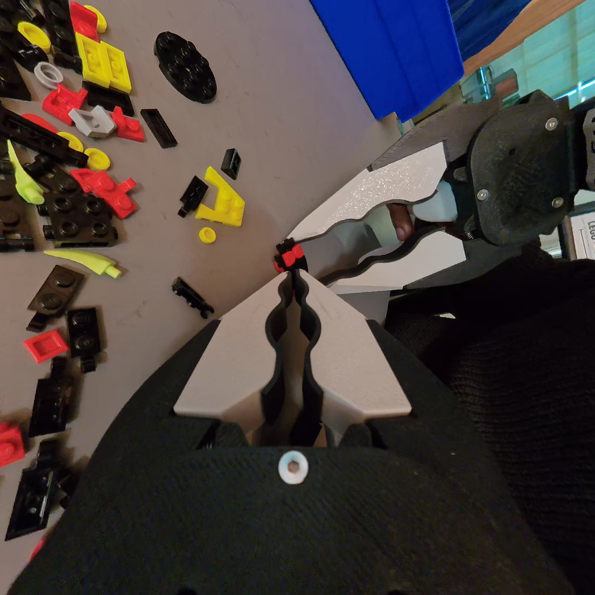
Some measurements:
(1) Give me the range from the camera to pixel column 244, row 439.
[a] 6 centimetres
[b] 1 centimetre
[c] 2 centimetres
[d] 3 centimetres
Solution: a
(2) what's the gap in depth from pixel column 133, row 381 to pixel column 191, row 77
[a] 4 centimetres
[b] 2 centimetres
Solution: a
(3) What depth does the camera see pixel column 39, row 8 at?
[a] 24 centimetres
[b] 15 centimetres
[c] 9 centimetres
Solution: c
